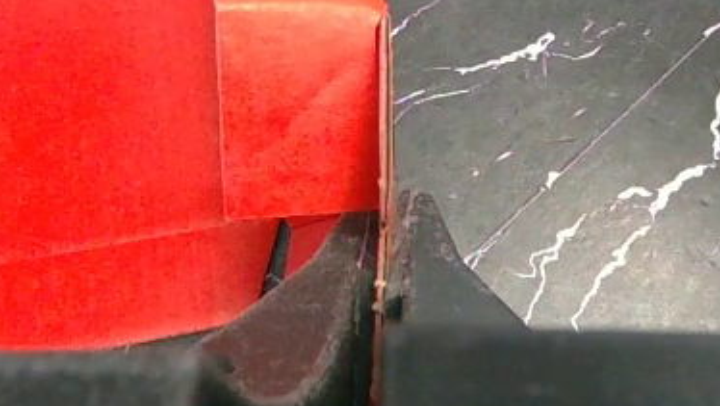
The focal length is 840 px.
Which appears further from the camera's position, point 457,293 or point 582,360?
point 457,293

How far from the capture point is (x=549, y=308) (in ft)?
0.617

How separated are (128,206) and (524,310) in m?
0.092

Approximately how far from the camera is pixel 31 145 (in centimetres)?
19.9

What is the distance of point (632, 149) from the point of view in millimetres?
200

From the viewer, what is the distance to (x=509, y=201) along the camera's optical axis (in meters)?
0.196

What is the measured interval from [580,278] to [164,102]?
106 millimetres

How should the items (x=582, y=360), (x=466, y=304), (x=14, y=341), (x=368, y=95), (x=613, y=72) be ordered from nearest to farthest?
(x=582, y=360) < (x=466, y=304) < (x=368, y=95) < (x=14, y=341) < (x=613, y=72)

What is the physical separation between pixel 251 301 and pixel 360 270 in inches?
3.48

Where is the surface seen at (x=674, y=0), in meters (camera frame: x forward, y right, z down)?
(0.214, 0.085, -0.054)

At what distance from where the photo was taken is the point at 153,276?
191 millimetres

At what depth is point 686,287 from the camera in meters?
0.189

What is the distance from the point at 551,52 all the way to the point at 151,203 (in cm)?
10.4

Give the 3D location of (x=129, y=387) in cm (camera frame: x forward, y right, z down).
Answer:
(3.4, -0.9, 0.7)

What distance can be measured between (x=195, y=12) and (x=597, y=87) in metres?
0.103

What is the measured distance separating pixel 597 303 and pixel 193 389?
0.164m

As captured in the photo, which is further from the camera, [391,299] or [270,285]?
[270,285]

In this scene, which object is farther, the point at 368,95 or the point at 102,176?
the point at 102,176

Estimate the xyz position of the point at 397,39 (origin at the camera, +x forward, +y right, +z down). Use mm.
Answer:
(210, 10, -42)

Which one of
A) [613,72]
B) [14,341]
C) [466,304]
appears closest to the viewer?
[466,304]

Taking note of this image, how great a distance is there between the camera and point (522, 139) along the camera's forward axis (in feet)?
0.659

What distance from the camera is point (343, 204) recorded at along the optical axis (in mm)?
128

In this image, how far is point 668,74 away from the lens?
0.207 metres
